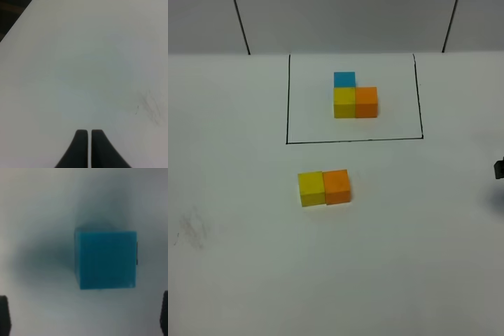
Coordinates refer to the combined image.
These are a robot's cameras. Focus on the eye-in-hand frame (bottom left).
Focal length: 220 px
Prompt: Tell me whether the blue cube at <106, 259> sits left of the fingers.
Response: No

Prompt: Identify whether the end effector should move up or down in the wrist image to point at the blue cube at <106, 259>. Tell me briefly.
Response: Head up to aim at the blue cube at <106, 259>.

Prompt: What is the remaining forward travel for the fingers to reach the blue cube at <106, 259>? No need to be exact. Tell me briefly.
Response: I'd say 37 millimeters.

